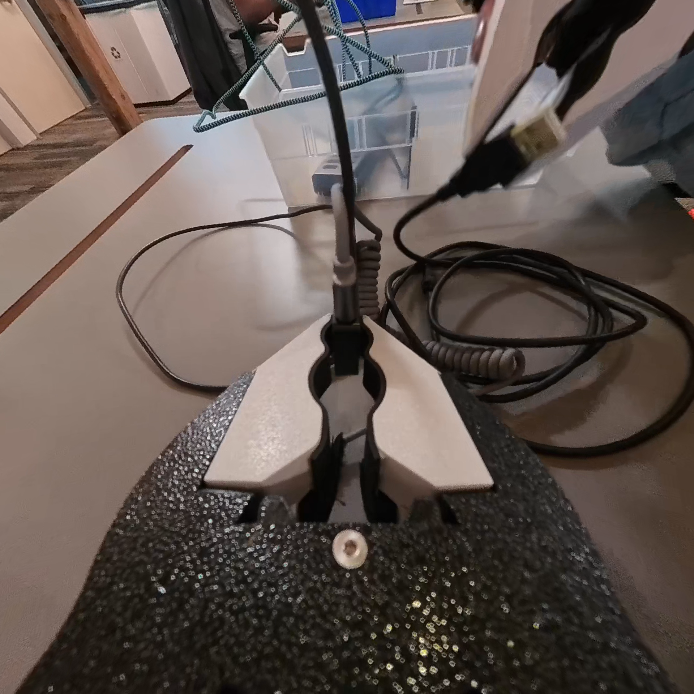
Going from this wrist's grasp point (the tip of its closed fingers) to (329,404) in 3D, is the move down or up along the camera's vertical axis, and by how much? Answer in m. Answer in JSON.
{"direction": "down", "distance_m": 0.051}

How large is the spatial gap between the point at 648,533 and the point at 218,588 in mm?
180

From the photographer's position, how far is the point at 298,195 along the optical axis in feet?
1.033

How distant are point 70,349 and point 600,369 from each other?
1.241ft

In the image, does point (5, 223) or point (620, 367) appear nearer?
point (620, 367)

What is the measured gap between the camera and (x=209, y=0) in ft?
4.132

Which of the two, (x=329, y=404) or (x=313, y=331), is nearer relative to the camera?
(x=313, y=331)

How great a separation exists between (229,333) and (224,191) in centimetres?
24.4

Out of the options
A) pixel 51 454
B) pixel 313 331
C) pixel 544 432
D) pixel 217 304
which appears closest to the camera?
pixel 313 331

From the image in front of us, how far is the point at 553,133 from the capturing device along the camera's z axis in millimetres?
94

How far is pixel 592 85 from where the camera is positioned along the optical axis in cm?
10.2

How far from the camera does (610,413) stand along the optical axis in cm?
16.1

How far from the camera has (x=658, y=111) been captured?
8.22 inches

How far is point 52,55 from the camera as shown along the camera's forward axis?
130.07 inches

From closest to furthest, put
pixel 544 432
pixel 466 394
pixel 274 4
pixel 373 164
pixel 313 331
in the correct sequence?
pixel 466 394, pixel 313 331, pixel 544 432, pixel 373 164, pixel 274 4

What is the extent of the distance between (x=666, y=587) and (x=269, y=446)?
0.564 feet

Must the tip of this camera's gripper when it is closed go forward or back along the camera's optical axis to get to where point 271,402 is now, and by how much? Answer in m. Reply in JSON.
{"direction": "back", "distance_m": 0.068}

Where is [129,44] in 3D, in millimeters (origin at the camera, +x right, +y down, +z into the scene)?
(-2228, -3103, 2989)

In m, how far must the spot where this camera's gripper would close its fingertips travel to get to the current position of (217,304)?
0.145

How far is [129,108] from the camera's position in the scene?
2.706 m

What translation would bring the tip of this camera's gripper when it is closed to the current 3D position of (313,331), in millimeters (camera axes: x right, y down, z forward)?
(-13, 9, -35)

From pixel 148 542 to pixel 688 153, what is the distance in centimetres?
36.9

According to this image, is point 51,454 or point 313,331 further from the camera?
point 51,454

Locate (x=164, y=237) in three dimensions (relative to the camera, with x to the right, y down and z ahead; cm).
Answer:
(-19.7, -11.8, 31.4)

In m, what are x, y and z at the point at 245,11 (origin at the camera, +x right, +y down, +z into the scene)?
(-0.466, -1.537, 1.333)

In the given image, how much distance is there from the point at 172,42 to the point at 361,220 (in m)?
4.930

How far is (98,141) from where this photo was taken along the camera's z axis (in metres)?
2.831
